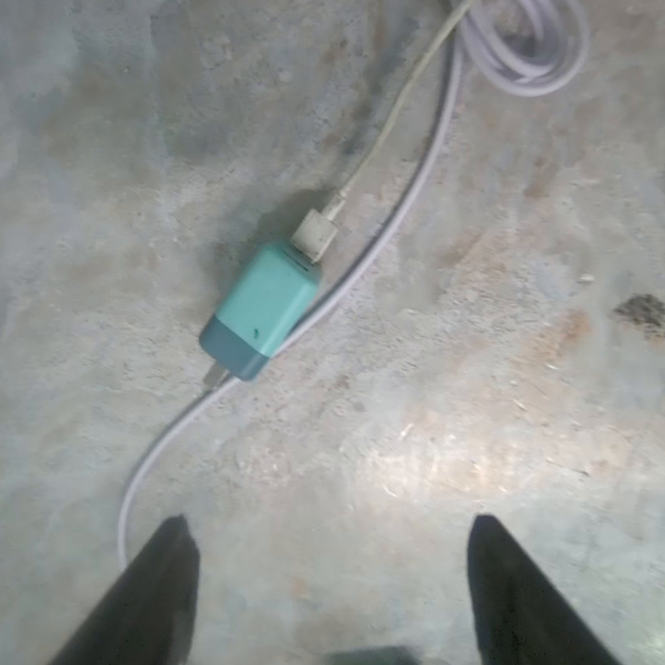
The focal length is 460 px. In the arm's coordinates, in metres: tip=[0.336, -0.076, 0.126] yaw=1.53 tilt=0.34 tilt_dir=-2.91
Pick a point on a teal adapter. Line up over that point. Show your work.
Teal adapter: at (262, 323)
Spot straight below the gripper: (353, 347)
Error right in the picture ≈ -0.033 m
Error up in the picture ≈ 0.021 m
Picture right, in the arm's axes = (cos(yaw), sin(yaw)) = (cos(1.53), sin(1.53)) = (0.041, 0.999)
Picture up, in the arm's axes = (-sin(yaw), cos(yaw)) = (-0.999, 0.041)
Move = error right · picture right + error up · picture up = -0.033 · (0.041, 0.999) + 0.021 · (-0.999, 0.041) = (-0.022, -0.032) m
Target = tip + move = (0.336, -0.076) + (-0.022, -0.032) = (0.314, -0.108) m
Length of the move = √((-0.022)² + (-0.032)²) = 0.039 m
Lined up before moving (within 0.02 m)? 0.039 ≥ 0.02, so no
